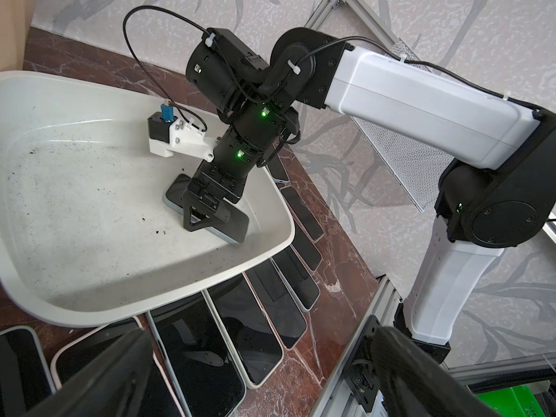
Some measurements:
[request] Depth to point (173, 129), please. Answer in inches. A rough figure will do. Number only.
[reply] 11
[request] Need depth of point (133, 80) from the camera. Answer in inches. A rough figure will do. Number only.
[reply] 18
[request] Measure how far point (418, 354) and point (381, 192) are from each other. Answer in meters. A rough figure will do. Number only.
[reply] 0.72
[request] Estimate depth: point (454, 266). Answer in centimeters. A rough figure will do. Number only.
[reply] 32
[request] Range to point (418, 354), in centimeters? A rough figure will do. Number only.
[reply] 8
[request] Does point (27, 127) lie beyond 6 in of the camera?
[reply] yes
